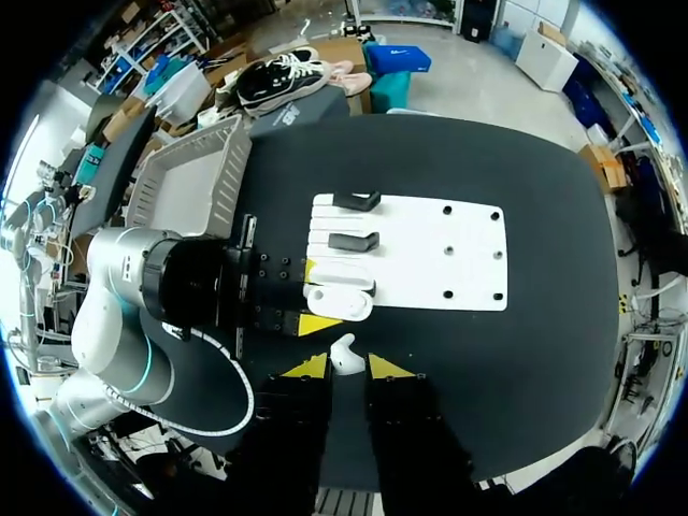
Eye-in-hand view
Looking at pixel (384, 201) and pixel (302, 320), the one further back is pixel (384, 201).
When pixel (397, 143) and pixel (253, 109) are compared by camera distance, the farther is pixel (253, 109).
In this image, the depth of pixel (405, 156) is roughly 33.3 centimeters.
